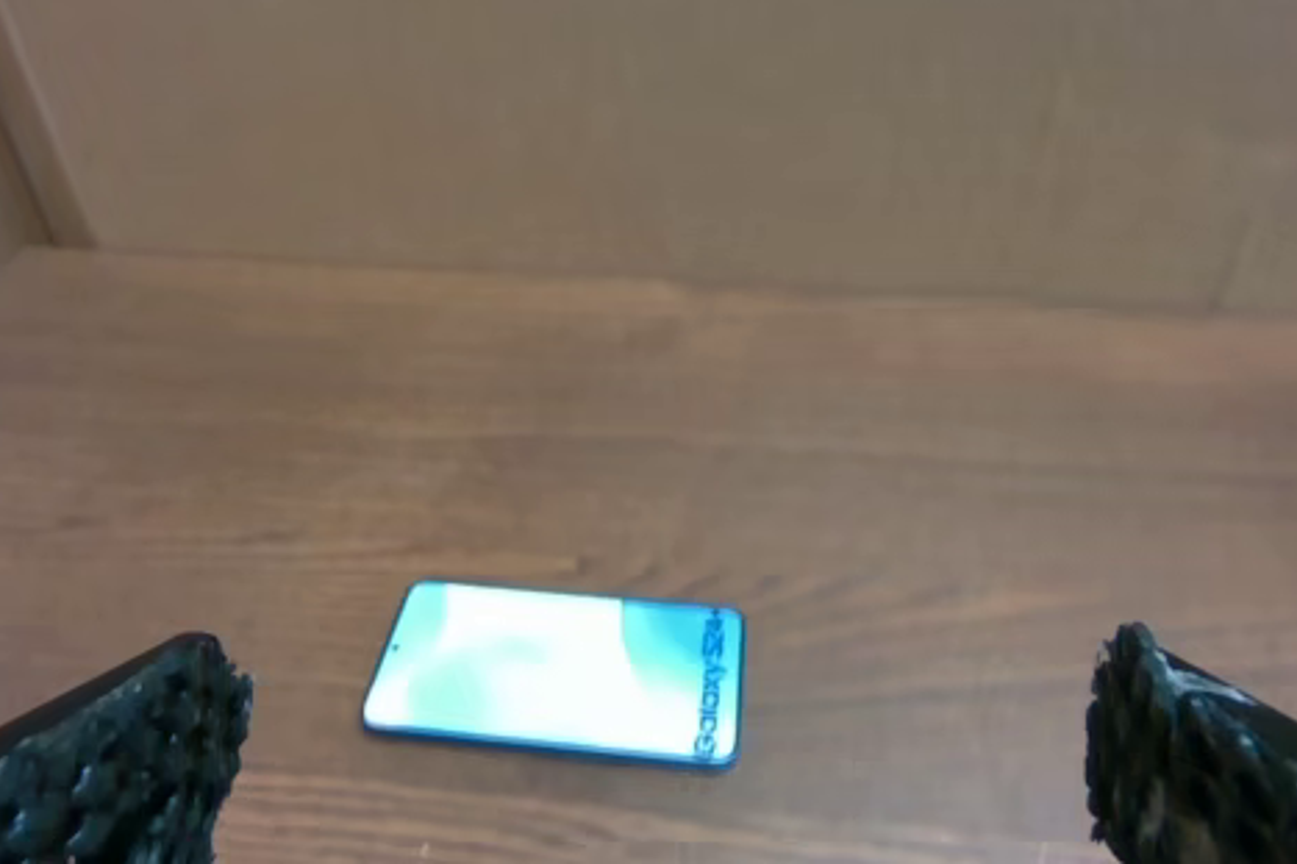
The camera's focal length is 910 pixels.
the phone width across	71mm.
